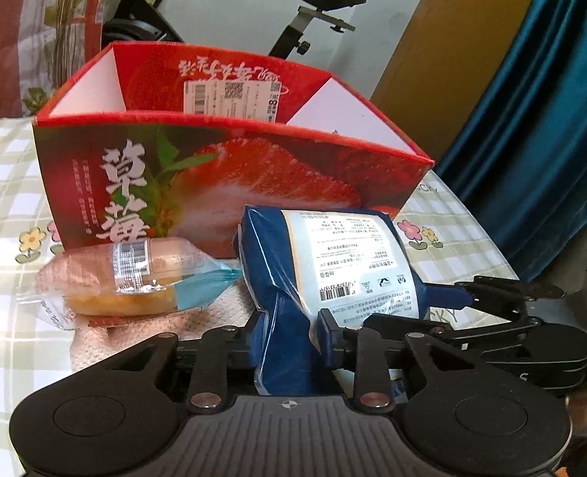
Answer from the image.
[request] So how far away from us is pixel (336, 45) in this picture?
[reply] Around 106.2 cm.
[request] What's the depth of pixel (271, 23) in this frame?
[reply] Roughly 96.0 cm from the viewpoint.
[request] Depth check: which is nearer the camera, pixel (181, 347) or pixel (130, 73)?
[reply] Pixel (181, 347) is nearer the lens.
[request] What's the depth to pixel (370, 72)?
[reply] Depth: 81.6 cm.
[request] Please compute the straight-line distance between pixel (271, 23) and pixel (370, 72).
[reply] Approximately 51.5 cm.
[request] Need depth of pixel (409, 53) from the camera.
[reply] The camera is 58.1 cm from pixel (409, 53).
